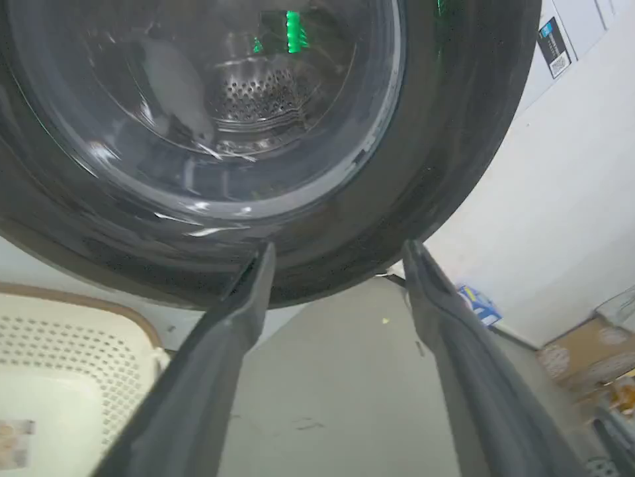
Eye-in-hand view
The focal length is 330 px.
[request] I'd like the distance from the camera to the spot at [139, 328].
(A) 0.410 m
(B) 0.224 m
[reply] A
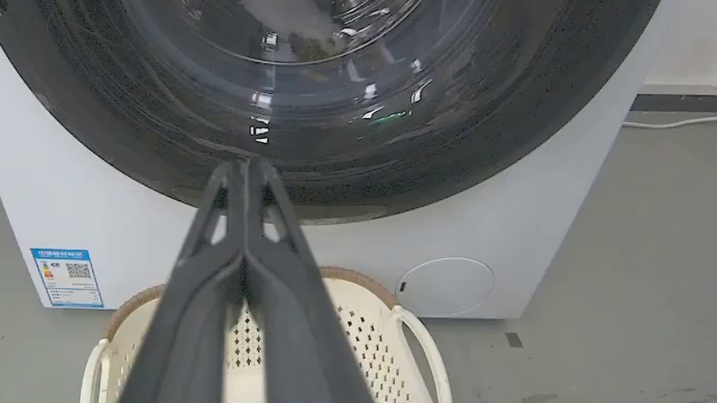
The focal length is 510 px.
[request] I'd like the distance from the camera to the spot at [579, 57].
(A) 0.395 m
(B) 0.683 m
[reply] A
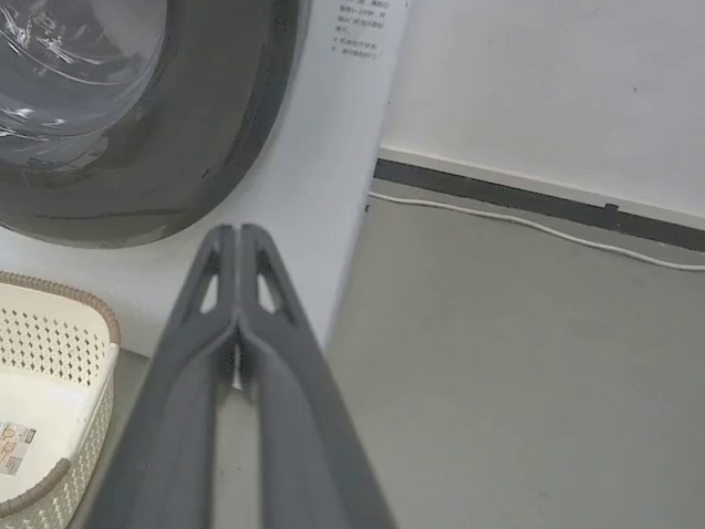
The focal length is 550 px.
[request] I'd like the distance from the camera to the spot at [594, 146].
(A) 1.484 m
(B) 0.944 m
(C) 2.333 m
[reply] B
